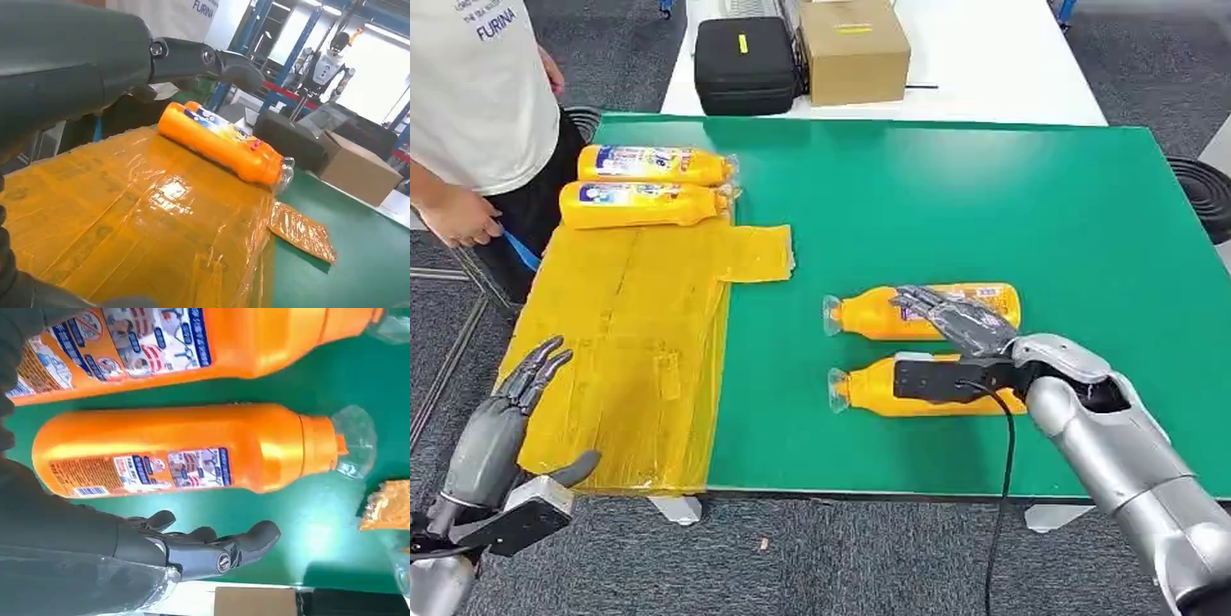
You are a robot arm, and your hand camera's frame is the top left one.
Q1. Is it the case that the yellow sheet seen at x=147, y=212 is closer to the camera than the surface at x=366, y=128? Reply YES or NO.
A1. YES

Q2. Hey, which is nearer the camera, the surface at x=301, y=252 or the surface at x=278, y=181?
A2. The surface at x=301, y=252, I think.

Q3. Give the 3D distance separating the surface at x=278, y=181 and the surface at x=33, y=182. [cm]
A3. Around 44.5 cm.

